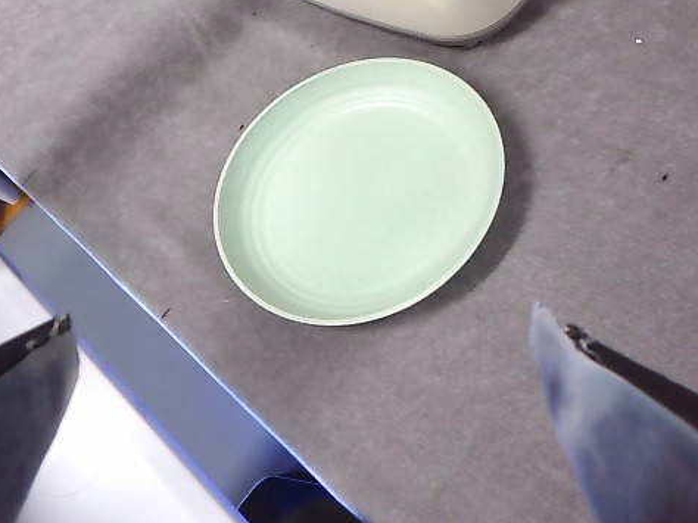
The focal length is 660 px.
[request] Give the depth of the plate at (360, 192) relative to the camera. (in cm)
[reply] 45.0
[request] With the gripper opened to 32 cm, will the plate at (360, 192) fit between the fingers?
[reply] yes
